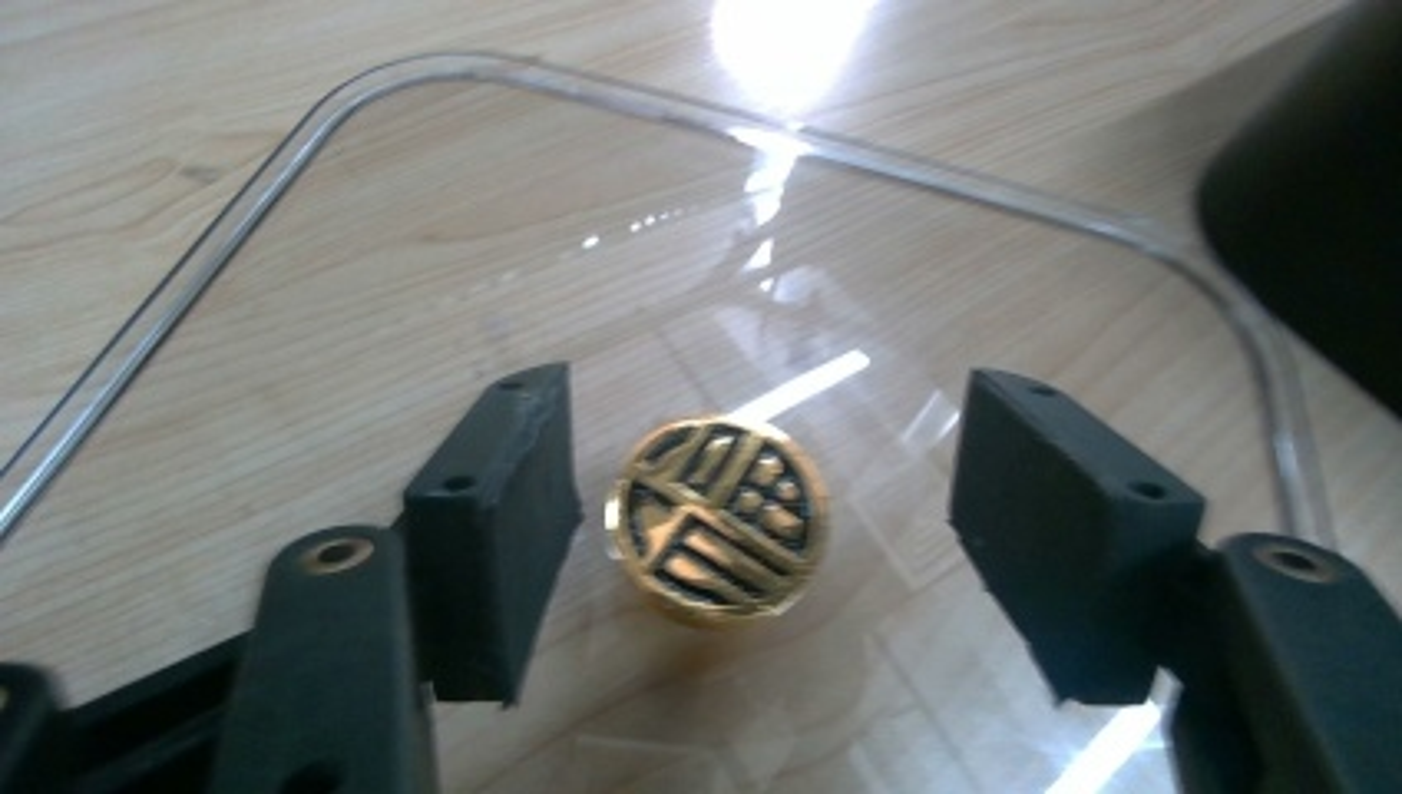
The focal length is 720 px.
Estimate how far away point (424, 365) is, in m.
0.153
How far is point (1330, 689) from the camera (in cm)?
5.1
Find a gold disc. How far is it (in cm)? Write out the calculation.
Position in the image: (719, 501)
Edges: (606, 521), (824, 521)
Size in the image = 824 - 606 = 218 px
Actual size ≈ 3.3 cm
Distance = focal length · actual size / size in the image = 720 · 3.3 / 218 = 10.9 cm
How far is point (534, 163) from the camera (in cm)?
18.6
